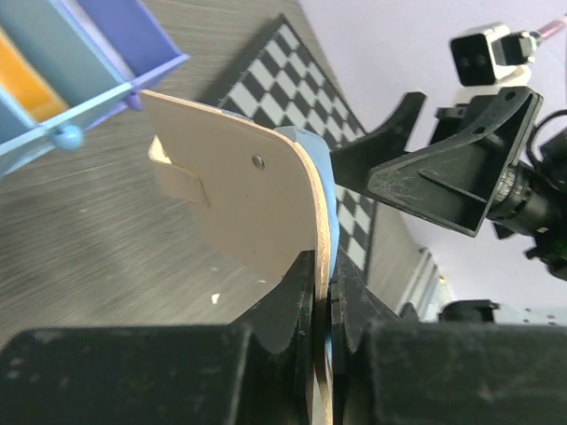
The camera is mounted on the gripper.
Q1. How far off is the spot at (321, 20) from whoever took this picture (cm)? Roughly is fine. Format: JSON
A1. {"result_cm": 78}

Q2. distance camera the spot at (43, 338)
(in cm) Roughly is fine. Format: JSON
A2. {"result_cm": 4}

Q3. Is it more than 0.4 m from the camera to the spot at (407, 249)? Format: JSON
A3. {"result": true}

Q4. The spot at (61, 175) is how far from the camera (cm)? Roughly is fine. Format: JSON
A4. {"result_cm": 31}

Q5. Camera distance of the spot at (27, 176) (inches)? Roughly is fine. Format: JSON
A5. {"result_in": 12}

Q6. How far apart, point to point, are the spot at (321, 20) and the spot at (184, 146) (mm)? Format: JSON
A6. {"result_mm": 702}

